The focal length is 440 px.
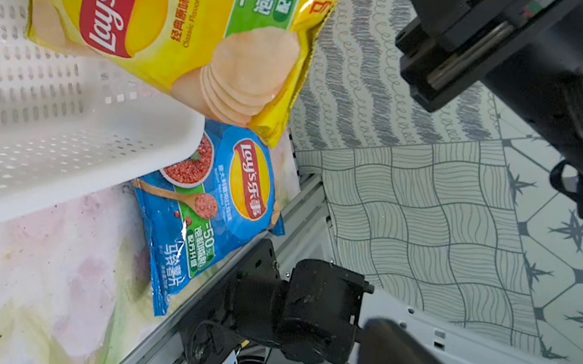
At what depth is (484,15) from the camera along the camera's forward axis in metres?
0.222

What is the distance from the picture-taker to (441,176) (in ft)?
2.445

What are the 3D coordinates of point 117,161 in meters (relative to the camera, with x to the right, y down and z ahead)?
(-0.115, -0.011, 0.278)

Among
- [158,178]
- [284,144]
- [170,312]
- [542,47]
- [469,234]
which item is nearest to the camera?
[542,47]

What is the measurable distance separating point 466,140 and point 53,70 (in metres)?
0.576

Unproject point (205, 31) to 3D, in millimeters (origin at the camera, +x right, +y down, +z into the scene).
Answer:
(-41, -69, 208)

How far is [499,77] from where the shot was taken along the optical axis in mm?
246

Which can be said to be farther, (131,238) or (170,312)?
(170,312)

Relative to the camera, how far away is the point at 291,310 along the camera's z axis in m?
0.484

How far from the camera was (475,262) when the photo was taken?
77.3cm

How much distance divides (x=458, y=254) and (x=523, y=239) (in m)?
0.084

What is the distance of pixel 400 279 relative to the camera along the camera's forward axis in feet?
2.736

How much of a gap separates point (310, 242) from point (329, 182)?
0.362ft

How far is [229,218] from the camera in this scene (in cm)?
45.2

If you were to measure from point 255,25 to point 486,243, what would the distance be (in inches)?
24.92

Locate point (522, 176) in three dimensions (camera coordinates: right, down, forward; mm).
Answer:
(286, -17, 705)

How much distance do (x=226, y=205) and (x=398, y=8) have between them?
40.7cm

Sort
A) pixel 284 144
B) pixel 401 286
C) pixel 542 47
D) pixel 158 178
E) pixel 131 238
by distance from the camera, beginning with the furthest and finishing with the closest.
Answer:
pixel 401 286, pixel 284 144, pixel 131 238, pixel 158 178, pixel 542 47

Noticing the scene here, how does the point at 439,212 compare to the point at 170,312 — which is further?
the point at 439,212

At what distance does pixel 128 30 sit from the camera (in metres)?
0.216

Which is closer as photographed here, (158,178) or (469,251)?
(158,178)

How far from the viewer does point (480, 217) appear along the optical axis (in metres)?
0.746

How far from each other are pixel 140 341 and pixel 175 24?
326 millimetres
